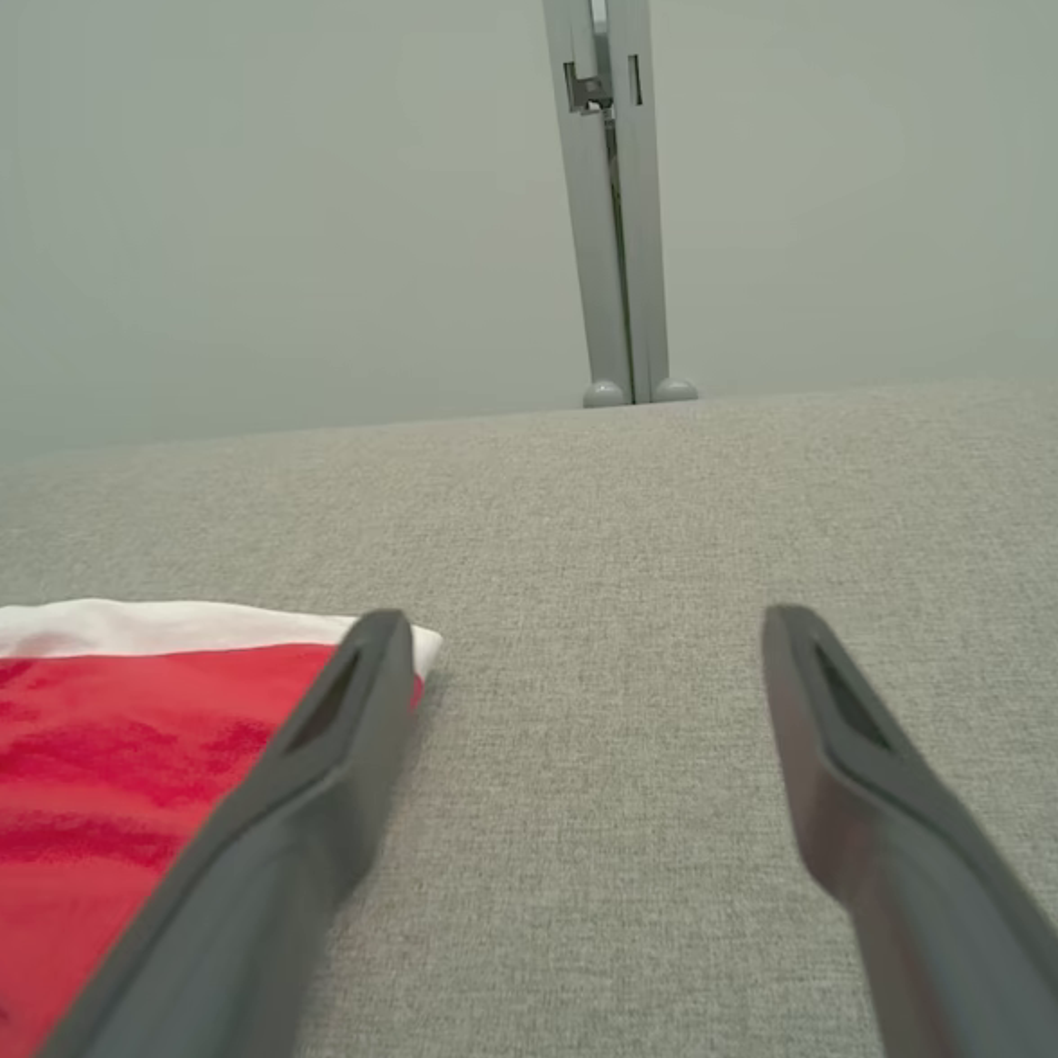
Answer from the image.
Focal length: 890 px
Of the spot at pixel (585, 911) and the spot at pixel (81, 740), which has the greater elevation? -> the spot at pixel (81, 740)
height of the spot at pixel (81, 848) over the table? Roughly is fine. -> 43 mm
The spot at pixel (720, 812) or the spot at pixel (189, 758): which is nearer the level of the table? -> the spot at pixel (720, 812)
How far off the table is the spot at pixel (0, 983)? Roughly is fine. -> 43 mm
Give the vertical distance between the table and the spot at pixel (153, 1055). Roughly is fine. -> 144 mm
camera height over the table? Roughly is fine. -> 201 mm
